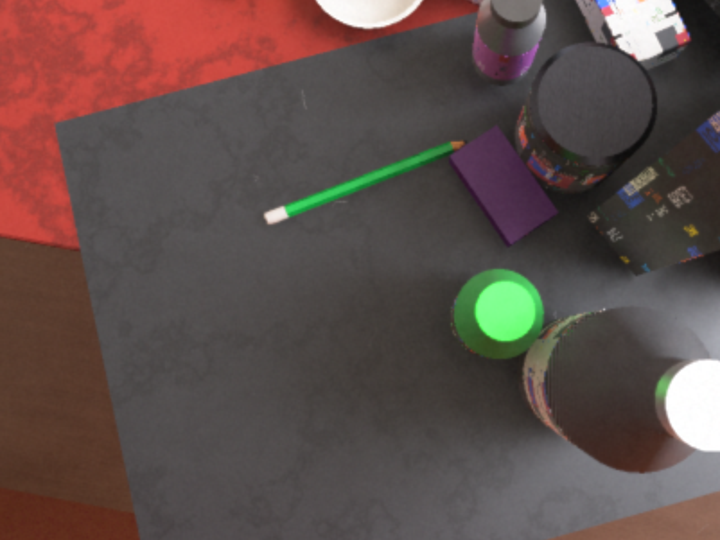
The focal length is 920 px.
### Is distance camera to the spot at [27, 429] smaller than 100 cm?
No.

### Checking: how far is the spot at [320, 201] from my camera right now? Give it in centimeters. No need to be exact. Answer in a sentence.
It's about 63 cm away.

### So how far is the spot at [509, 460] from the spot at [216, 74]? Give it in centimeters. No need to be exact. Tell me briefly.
roughly 33 cm

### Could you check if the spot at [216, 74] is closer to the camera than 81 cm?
Yes.

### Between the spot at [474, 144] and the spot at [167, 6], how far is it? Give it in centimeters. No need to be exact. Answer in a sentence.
I'd say 24 cm.

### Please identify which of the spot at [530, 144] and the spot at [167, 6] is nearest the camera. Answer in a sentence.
That would be the spot at [530, 144].

